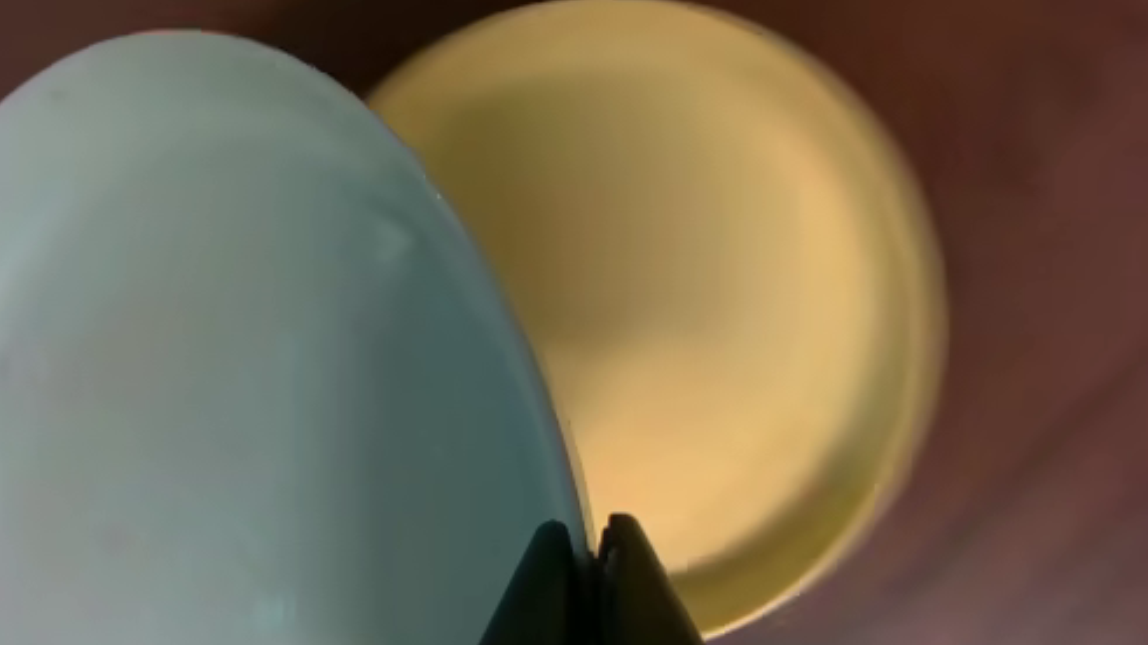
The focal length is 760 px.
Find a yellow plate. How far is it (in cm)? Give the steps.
Location: (672, 176)
Edges: (565, 1), (855, 540)
Size in pixels = sqrt((855 - 565)**2 + (540 - 1)**2) = 612 px
True size ~ 18.0 cm
Depth = focal length * true size / size in pixels = 760 * 18.0 / 612 = 22.4 cm
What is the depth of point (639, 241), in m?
0.23
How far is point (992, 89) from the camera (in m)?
0.22
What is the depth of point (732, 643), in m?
0.21
